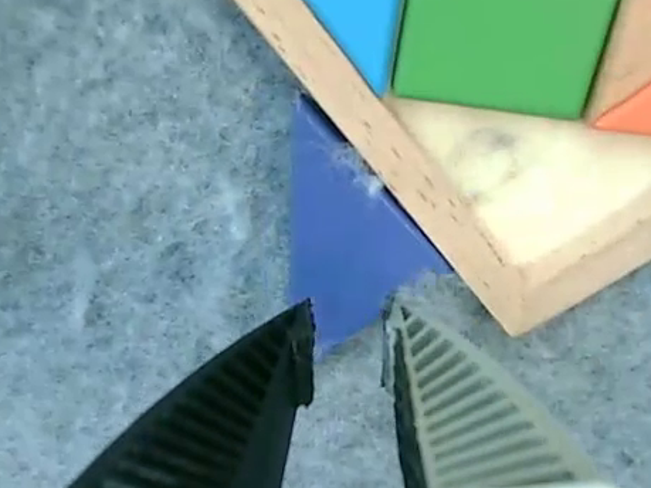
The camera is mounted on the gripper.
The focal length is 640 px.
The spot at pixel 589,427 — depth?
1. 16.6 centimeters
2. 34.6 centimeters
1.
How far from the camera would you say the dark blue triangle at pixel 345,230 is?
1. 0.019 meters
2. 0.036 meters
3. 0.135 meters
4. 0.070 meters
3.
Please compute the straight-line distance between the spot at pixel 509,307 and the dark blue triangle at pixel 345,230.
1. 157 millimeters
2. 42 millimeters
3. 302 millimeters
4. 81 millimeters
2.
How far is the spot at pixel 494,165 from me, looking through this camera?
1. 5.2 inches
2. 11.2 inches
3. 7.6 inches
1.
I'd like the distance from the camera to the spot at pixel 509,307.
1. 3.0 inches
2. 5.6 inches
2.
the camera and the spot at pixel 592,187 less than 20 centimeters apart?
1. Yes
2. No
1.
